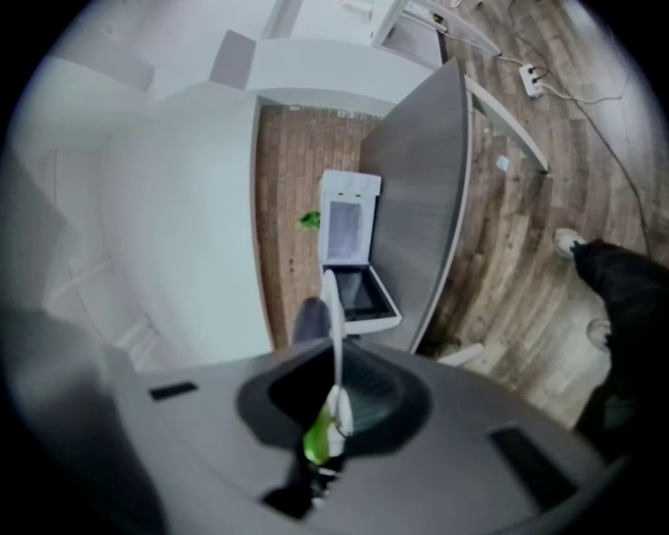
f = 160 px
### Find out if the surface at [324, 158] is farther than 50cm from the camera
Yep.

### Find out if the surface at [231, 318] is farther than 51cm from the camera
Yep.

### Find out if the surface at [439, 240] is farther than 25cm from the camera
Yep.

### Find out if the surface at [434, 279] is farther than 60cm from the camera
Nope.

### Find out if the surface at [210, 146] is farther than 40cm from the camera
Yep.

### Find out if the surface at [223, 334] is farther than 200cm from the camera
Nope.

